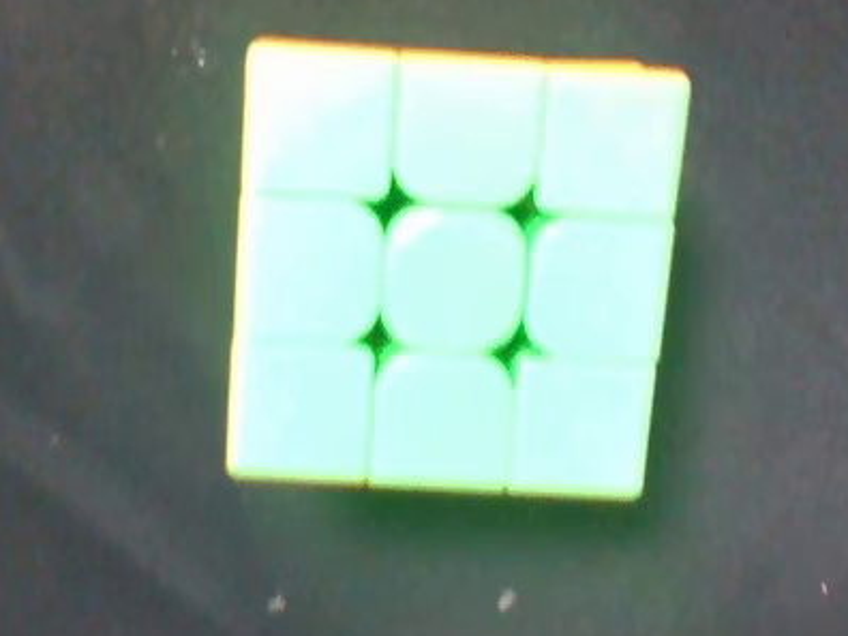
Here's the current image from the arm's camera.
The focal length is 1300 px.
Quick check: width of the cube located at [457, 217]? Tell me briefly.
The cube located at [457, 217]: about 2 inches.
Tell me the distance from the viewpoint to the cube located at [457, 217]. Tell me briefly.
It's 7 inches away.
